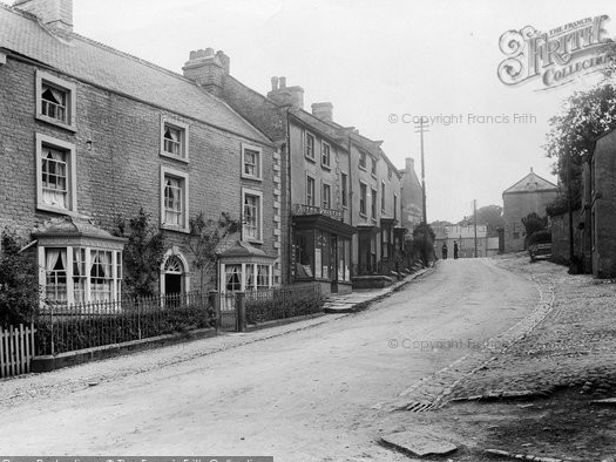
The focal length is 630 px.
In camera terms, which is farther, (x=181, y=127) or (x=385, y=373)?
(x=181, y=127)

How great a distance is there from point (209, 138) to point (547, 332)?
14067 mm

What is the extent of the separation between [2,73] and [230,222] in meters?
9.91

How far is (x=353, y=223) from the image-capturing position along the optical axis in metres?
36.3

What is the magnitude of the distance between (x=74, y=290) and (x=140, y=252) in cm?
326

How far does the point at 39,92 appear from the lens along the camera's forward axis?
16.7m

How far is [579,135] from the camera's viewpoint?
41235 millimetres

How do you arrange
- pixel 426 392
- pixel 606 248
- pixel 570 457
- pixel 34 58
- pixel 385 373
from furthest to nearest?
pixel 606 248, pixel 34 58, pixel 385 373, pixel 426 392, pixel 570 457

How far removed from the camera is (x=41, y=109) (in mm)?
16899

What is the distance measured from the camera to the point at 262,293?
20226 mm

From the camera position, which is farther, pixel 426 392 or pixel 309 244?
pixel 309 244

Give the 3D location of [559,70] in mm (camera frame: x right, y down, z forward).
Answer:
(3308, -2111, 8256)

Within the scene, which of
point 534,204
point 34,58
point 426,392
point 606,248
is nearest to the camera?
point 426,392

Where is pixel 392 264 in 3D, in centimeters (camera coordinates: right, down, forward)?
(456, 180, 3387)

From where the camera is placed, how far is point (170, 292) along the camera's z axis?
2111 cm

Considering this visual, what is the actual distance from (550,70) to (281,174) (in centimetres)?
1945

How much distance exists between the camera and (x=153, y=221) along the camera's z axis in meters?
20.4

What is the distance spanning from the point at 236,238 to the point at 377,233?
1736cm

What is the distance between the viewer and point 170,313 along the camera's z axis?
636 inches

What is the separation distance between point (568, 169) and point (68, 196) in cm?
2847

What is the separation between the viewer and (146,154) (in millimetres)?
20331

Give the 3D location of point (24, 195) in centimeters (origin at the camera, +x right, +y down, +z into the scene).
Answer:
(-733, -92, 1615)

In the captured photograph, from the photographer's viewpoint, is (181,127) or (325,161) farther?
(325,161)
